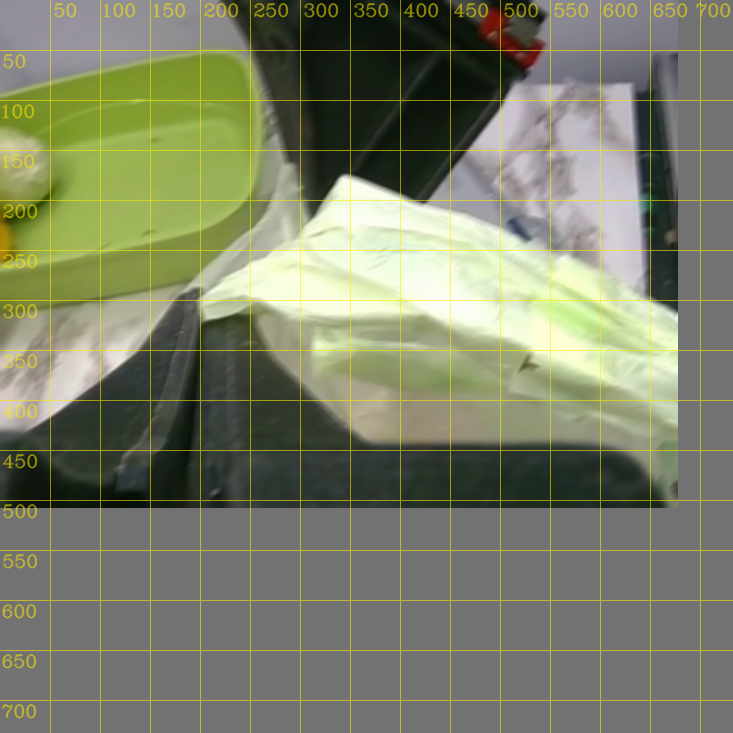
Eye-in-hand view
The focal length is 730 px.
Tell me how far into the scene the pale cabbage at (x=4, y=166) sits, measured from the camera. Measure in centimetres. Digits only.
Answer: 66.8
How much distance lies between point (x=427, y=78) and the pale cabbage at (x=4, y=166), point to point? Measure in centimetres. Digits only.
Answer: 57.9
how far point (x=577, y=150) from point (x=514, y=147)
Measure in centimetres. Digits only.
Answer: 5.4
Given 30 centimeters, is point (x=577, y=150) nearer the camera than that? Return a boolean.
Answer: false
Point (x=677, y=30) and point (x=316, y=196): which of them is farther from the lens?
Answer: point (x=677, y=30)
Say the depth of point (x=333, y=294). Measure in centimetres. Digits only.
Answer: 12.5
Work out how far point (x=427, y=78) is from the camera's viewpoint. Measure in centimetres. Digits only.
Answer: 20.7
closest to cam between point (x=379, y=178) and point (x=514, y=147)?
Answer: point (x=379, y=178)
